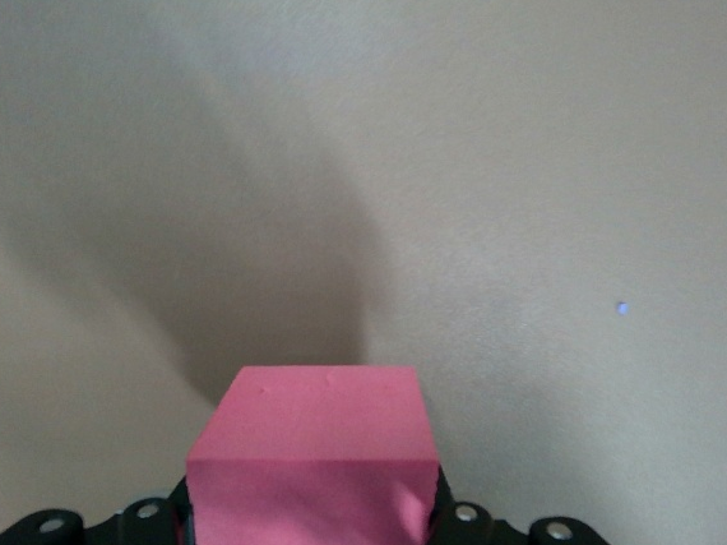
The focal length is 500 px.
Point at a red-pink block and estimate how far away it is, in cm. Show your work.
Position in the image: (313, 463)
Edge pixels: (188, 480), (436, 480)
Span in pixels = 436 - 188 = 248 px
True span ~ 5.9 cm
Depth = focal length * true span / span in pixels = 500 * 5.9 / 248 = 11.9 cm
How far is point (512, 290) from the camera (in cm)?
20.6
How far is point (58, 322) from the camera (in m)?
0.207
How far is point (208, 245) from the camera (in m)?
0.200
